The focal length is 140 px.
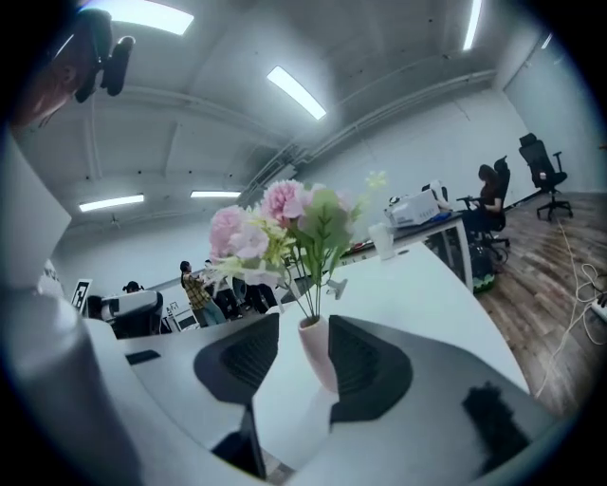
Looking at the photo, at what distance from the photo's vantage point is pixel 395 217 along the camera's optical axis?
124.9 centimetres

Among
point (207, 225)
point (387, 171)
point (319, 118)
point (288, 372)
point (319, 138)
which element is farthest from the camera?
point (207, 225)

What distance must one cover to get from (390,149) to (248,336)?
3.648 metres

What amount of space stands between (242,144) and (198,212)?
7.491ft

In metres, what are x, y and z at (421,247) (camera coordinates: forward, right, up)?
(0.559, 0.544, -0.018)

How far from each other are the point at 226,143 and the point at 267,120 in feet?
3.127

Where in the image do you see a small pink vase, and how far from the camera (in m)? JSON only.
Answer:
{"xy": [318, 352], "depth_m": 0.151}

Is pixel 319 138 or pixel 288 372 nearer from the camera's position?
pixel 288 372

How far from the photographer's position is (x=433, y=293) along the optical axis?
0.259 meters

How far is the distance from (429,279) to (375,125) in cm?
367.4

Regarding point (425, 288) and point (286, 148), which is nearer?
point (425, 288)

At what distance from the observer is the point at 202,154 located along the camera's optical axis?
2216 mm

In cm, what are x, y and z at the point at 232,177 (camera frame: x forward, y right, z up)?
(330.4, -187.9, 173.3)

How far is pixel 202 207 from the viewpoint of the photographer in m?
3.531

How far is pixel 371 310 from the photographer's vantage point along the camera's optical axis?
0.335 meters

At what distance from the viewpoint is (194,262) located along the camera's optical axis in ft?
10.698

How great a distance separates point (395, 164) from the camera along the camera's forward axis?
2.486m

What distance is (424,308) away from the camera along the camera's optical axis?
0.239 metres

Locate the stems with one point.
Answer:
(316, 298)
